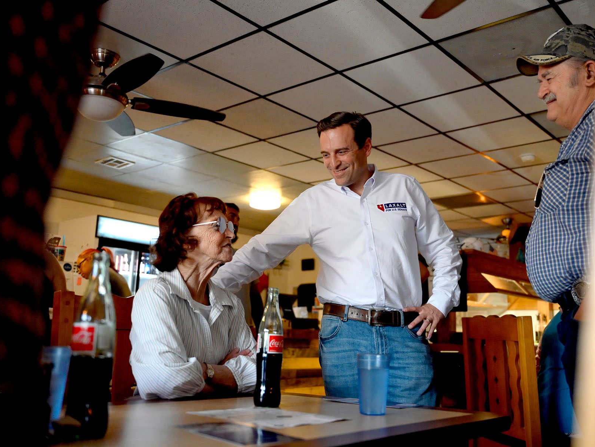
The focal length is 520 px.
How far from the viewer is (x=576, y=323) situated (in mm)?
1305

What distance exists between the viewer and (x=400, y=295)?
6.34ft

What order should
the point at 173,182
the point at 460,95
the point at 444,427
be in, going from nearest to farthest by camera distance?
the point at 444,427 → the point at 460,95 → the point at 173,182

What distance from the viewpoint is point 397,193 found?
208cm

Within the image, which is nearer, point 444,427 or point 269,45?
point 444,427

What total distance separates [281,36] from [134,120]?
207cm

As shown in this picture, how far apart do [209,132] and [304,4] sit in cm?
229

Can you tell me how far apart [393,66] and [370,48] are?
0.30 meters

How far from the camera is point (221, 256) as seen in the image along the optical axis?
1.87 metres

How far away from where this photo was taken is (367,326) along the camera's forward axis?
1.84 m

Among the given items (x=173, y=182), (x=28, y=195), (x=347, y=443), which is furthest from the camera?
(x=173, y=182)

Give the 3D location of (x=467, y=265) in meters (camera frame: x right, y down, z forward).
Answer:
(1.13, 0.28, 3.42)

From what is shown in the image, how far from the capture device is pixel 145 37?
133 inches

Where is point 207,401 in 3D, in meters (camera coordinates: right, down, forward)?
(-0.21, 0.42, 1.23)

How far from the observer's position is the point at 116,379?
1.69m

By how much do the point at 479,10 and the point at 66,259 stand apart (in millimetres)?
6400

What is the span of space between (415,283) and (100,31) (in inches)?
69.7

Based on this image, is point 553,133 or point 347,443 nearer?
point 347,443

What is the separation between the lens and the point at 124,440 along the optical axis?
0.75 metres

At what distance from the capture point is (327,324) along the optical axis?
1.93 meters

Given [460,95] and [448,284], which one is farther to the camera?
[460,95]

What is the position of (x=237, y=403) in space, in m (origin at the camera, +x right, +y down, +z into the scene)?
(-0.14, 0.42, 1.20)

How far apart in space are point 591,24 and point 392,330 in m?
2.47
